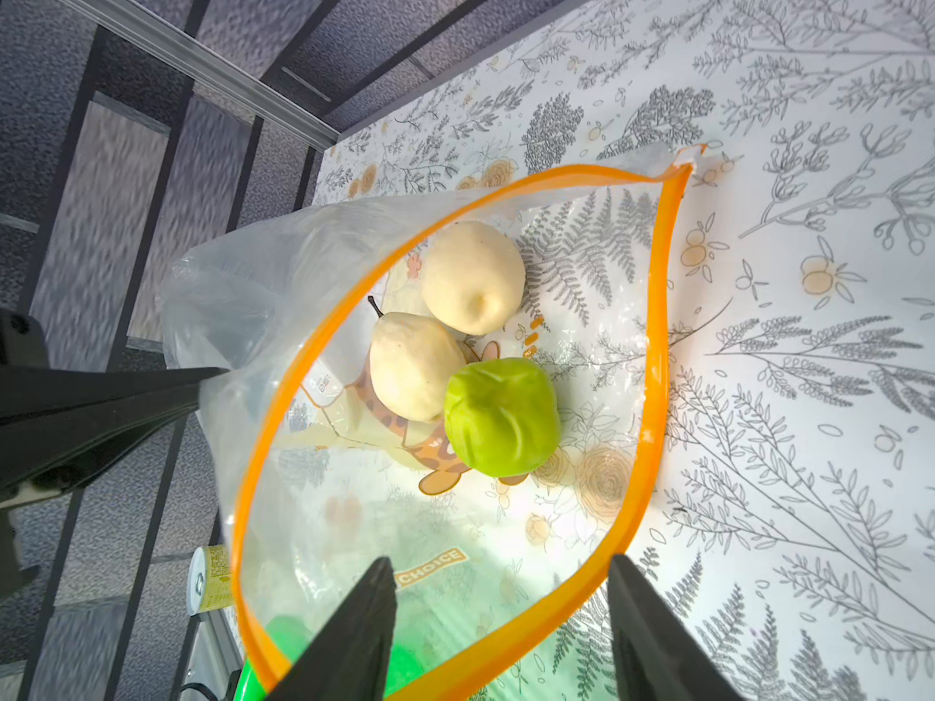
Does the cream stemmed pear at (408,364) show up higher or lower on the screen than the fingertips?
In the picture, the cream stemmed pear at (408,364) appears higher than the fingertips.
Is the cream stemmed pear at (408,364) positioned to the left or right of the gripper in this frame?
That's left.
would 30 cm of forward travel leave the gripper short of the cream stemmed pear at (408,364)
no
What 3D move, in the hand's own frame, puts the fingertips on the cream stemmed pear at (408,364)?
It's 6.1 cm to the left, 4.0 cm down and 17.6 cm forward in the gripper's frame.
